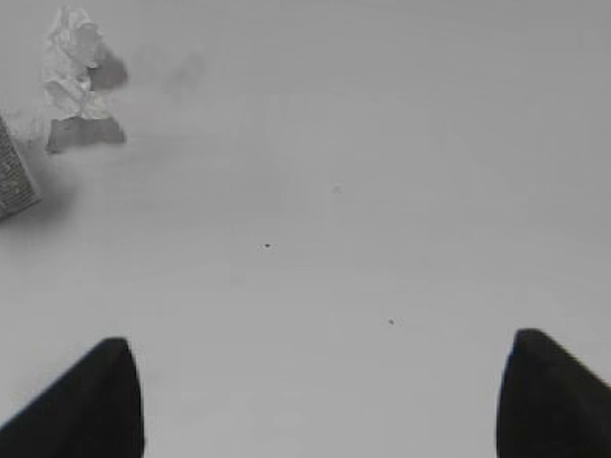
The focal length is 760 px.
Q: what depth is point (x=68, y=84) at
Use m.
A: 0.451
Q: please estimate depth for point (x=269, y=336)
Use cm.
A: 37.3
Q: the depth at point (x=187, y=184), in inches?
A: 17.2
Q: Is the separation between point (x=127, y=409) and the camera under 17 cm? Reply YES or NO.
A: YES
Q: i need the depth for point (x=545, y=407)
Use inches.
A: 3.9
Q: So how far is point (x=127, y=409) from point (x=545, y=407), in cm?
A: 5.9
